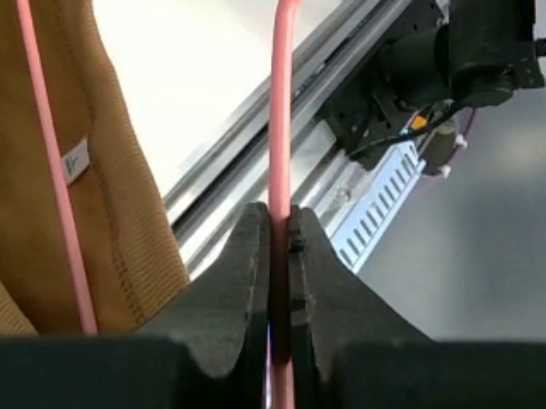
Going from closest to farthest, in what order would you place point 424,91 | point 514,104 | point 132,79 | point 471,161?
point 132,79 → point 424,91 → point 471,161 → point 514,104

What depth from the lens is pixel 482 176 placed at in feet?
2.183

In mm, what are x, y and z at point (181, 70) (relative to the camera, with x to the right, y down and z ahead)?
(-62, -91, 447)

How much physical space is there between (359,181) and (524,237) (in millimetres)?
260

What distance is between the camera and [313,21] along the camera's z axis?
532 mm

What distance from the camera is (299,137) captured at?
509mm

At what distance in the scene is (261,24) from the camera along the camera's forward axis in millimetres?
496

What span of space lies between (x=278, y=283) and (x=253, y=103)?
0.376 metres

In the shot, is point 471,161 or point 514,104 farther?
point 514,104

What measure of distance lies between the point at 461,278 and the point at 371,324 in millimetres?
572

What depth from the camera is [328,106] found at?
52.3 centimetres

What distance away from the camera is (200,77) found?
0.456 m

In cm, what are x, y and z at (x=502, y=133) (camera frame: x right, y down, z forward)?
(24.6, -7.6, 70.0)

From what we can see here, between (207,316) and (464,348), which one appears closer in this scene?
(464,348)

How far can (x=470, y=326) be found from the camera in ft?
2.074

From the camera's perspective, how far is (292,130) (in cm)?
50.3

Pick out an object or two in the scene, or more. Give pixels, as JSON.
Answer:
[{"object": "hanger", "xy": [278, 60]}]

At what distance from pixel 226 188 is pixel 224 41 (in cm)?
10.6
